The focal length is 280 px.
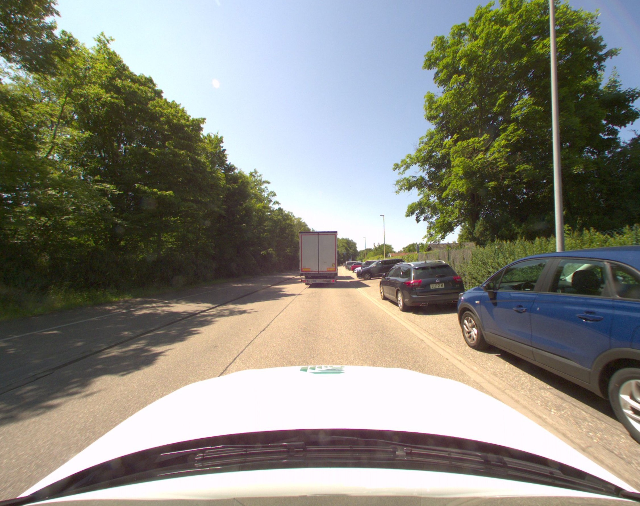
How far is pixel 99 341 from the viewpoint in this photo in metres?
6.10

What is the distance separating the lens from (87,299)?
1151cm

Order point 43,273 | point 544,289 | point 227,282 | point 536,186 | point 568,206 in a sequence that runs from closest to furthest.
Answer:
point 544,289 < point 43,273 < point 568,206 < point 536,186 < point 227,282

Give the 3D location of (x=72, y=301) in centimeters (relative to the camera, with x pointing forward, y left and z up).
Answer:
(1070, 973, -190)

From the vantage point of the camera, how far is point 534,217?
15.6 m

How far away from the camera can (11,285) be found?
9.71 m

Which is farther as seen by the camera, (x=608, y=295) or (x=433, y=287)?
(x=433, y=287)

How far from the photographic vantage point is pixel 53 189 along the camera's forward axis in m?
9.14

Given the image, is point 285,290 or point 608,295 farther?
point 285,290

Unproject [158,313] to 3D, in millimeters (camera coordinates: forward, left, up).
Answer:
(9364, 5545, -2063)

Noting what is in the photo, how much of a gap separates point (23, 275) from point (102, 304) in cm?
311

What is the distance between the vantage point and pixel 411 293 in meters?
7.85

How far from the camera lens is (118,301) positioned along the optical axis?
39.1 ft

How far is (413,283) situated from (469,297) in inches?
128

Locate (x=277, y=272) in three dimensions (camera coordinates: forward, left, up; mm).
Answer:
(46346, 7207, -3294)

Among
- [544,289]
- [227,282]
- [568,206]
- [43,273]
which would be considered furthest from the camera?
[227,282]

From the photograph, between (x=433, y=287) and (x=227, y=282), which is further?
(x=227, y=282)

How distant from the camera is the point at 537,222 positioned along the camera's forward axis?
12701mm

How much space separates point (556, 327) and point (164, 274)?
1927 centimetres

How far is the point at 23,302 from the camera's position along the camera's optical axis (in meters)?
9.80

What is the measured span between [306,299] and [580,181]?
48.1 feet

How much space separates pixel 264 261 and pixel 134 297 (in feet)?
96.1

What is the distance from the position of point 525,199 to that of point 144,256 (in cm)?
2447
